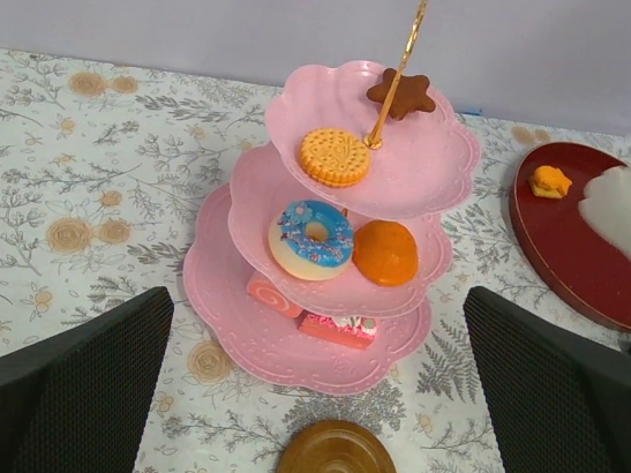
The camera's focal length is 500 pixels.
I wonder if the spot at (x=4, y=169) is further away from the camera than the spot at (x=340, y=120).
Yes
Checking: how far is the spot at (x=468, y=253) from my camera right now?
602 mm
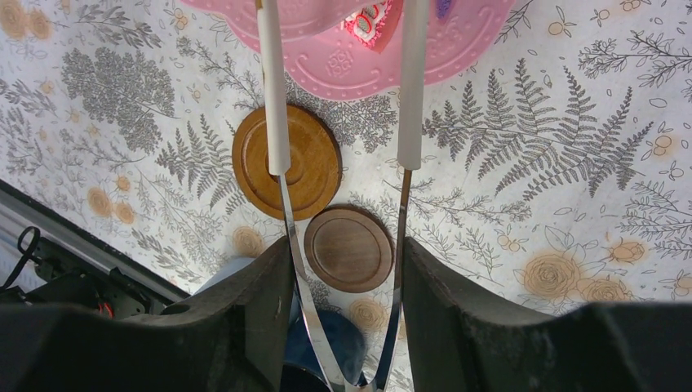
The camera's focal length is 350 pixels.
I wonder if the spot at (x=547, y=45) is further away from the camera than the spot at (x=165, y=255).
No
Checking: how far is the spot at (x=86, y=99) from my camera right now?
391 mm
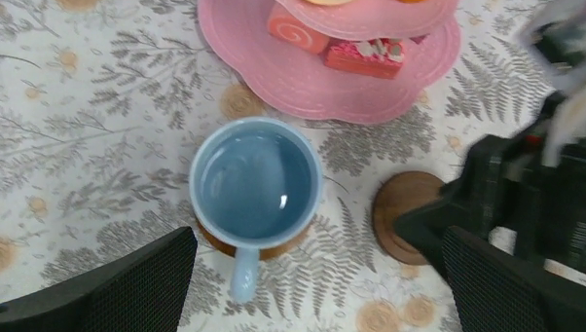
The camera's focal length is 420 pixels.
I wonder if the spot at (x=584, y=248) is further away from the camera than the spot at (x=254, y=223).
No
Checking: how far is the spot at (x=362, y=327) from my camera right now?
370 mm
